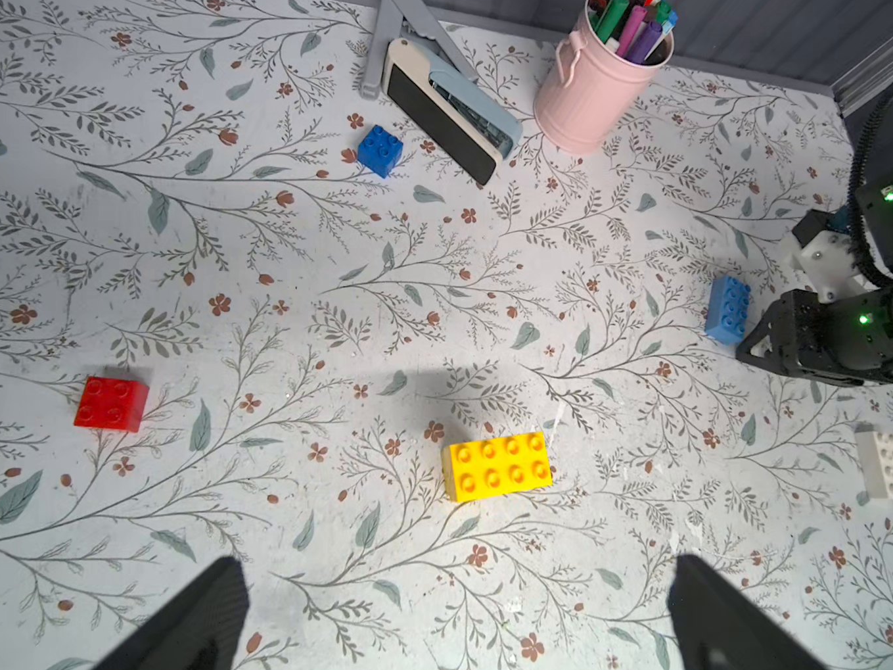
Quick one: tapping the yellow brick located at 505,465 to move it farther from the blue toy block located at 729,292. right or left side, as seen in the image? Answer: Right
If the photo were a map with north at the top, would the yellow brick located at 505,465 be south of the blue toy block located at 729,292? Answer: Yes
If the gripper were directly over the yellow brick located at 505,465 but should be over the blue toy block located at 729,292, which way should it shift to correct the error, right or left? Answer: Right
